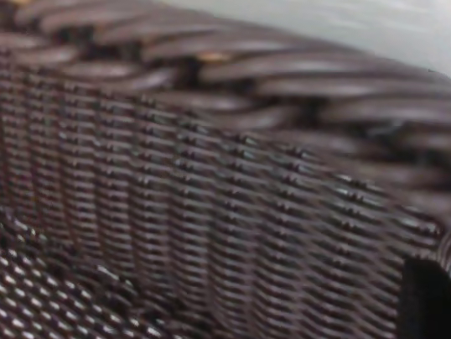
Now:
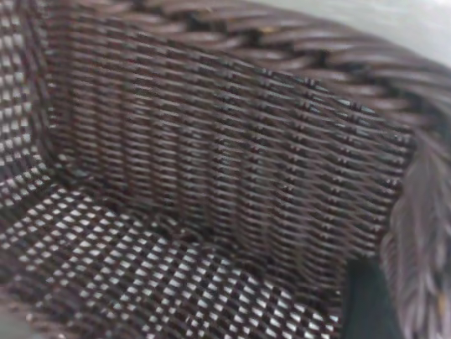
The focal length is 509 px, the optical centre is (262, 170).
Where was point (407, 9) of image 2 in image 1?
[440, 9]
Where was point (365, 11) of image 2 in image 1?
[380, 13]
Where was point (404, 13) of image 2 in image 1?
[436, 15]
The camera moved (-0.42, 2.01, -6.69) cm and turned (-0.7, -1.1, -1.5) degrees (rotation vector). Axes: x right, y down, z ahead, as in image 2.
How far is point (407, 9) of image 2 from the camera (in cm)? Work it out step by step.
Same point in image 1: (440, 9)
Lens distortion: small
With the camera's turn undone = (440, 9) rotated by (0.7, 1.1, 1.5) degrees = (456, 6)
Shift in x = 456 − 407 = 49 px
Pixels from centre = 456 − 262 = 194 px
Depth = (focal length × move right − pixels from centre × move ahead) / shift = (509 × (-0.42) − 194 × (-6.69)) / 49 = (-213.78 − (-1297.86)) / 49 = 1084.08 / 49 = 22.1 cm
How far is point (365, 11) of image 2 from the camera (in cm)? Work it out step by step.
Same point in image 1: (380, 13)
Lens distortion: small
With the camera's turn undone = (380, 13) rotated by (0.7, 1.1, 1.5) degrees = (395, 9)
Shift in x = 395 − 365 = 30 px
Pixels from centre = 395 − 262 = 133 px
Depth = (focal length × move right − pixels from centre × move ahead) / shift = (509 × (-0.42) − 133 × (-6.69)) / 30 = (-213.78 − (-889.77)) / 30 = 675.99 / 30 = 22.5 cm
